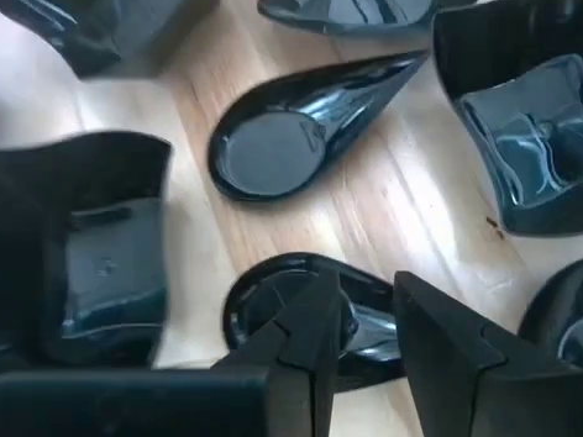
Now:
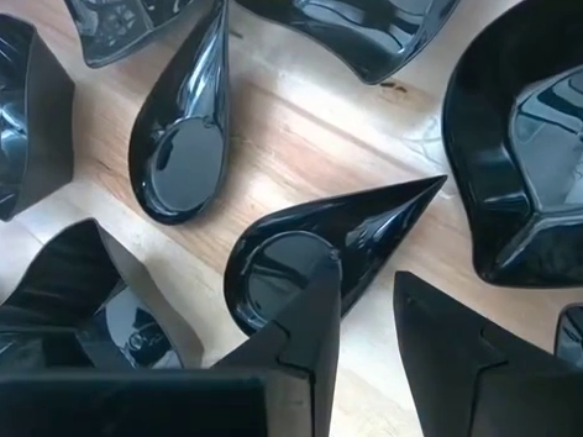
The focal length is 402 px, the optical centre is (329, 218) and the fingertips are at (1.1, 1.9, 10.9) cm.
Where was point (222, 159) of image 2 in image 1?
[312, 174]
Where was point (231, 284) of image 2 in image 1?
[242, 288]
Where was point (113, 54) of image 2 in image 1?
[280, 11]
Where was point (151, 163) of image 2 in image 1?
[244, 126]
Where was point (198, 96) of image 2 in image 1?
[333, 108]
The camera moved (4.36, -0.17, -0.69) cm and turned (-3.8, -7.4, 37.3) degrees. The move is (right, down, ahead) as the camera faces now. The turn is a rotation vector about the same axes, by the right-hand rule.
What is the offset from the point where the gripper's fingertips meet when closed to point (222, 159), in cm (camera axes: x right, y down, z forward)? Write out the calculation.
Match in image 1: (312, 174)
Lens distortion: small
Without the rotation = (312, 174) rotated by (3.8, 7.4, -37.3) degrees = (329, 152)
Disparity in x = 329 - 222 = 107 px
Pixels from centre = 329 - 329 = 0 px
Depth = (focal length * move right - pixels from centre * move ahead) / disparity = (402 * 4.36 - 0 * (-0.69)) / 107 = (1752.72 - 0) / 107 = 1752.72 / 107 = 16.4 cm
Right of the camera = (x - centre x) * depth / focal length = (222 - 329) * 16.4 / 402 = -4.4 cm
Down from the camera = (y - centre y) * depth / focal length = (159 - 218) * 16.4 / 402 = -2.4 cm
From the fingertips = (right, down, depth) - fingertips = (-4.4, -2.4, 16.4) - (1.1, 1.9, 10.9) = (-5.5, -4.3, 5.5) cm
Would the fingertips close on that exact spot? no
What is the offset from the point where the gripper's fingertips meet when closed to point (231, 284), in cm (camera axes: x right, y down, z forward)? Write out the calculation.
Match in image 1: (242, 288)
Lens distortion: small
Without the rotation = (242, 288) rotated by (3.8, 7.4, -37.3) degrees = (342, 283)
Disparity in x = 342 - 231 = 111 px
Pixels from centre = 342 - 329 = 13 px
Depth = (focal length * move right - pixels from centre * move ahead) / disparity = (402 * 4.36 - 13 * (-0.69)) / 111 = (1752.72 - (-8.97)) / 111 = 1761.69 / 111 = 15.9 cm
Right of the camera = (x - centre x) * depth / focal length = (231 - 329) * 15.9 / 402 = -3.9 cm
Down from the camera = (y - centre y) * depth / focal length = (284 - 218) * 15.9 / 402 = 2.6 cm
From the fingertips = (right, down, depth) - fingertips = (-3.9, 2.6, 15.9) - (1.1, 1.9, 10.9) = (-5.0, 0.7, 5.0) cm
Would the fingertips close on that exact spot? no
